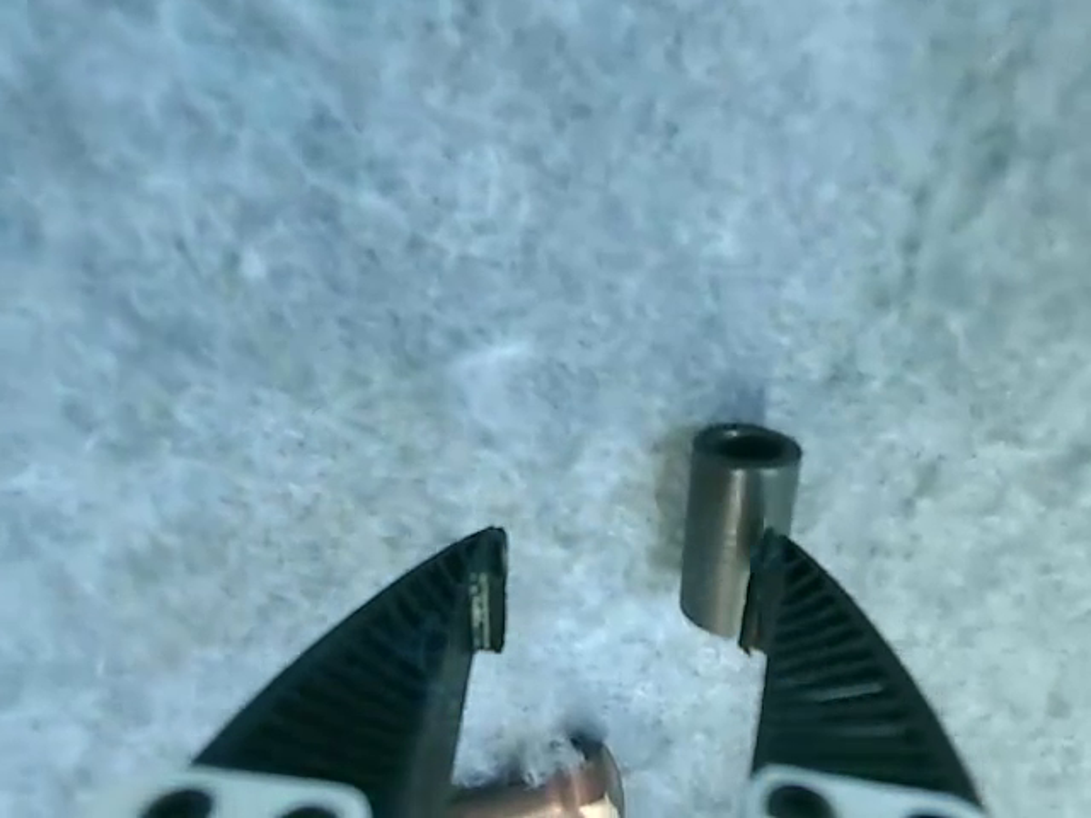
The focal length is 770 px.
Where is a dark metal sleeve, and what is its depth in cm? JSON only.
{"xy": [744, 464], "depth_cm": 12.3}
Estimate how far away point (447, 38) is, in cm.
10.5
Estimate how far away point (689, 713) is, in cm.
16.1
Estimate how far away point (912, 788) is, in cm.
7.7
